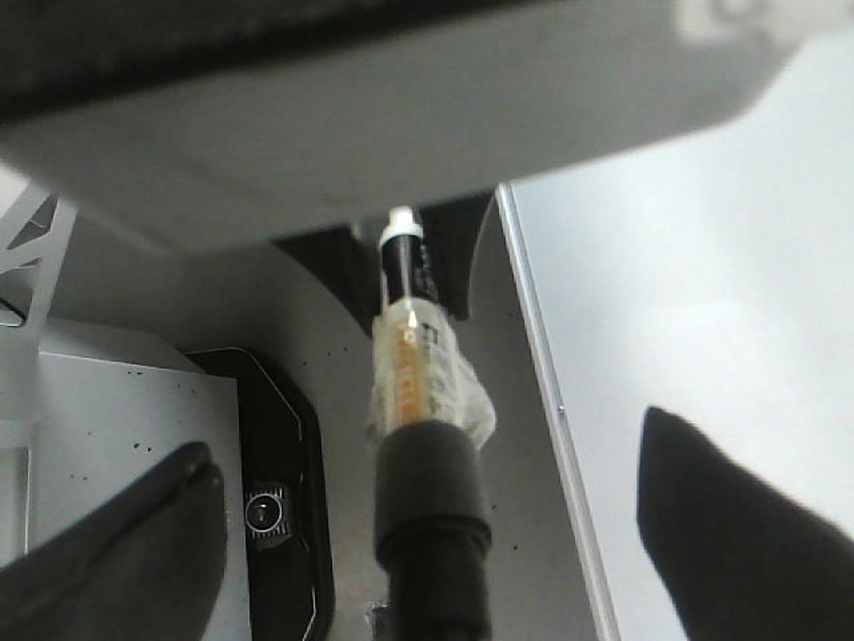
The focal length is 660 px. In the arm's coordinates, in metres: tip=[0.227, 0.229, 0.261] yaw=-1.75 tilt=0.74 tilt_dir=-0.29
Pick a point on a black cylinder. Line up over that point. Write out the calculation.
Black cylinder: at (430, 513)
Spot straight below the gripper: (440, 485)
Gap right in the image ≈ -0.003 m
Gap up in the image ≈ -0.006 m
Image right, in the arm's axes = (cos(yaw), sin(yaw)) = (cos(-1.75), sin(-1.75)) = (-0.178, -0.984)
Image up, in the arm's axes = (-sin(yaw), cos(yaw)) = (0.984, -0.178)
Move = gap right · image right + gap up · image up = -0.003 · (-0.178, -0.984) + (-0.006) · (0.984, -0.178) = (-0.005, 0.004) m
Goal = tip + move = (0.227, 0.229) + (-0.005, 0.004) = (0.222, 0.233) m
Distance to move = √((-0.005)² + 0.004²) = 0.006 m
Lined up before moving (within 0.02 m)? 0.006 < 0.02, so yes
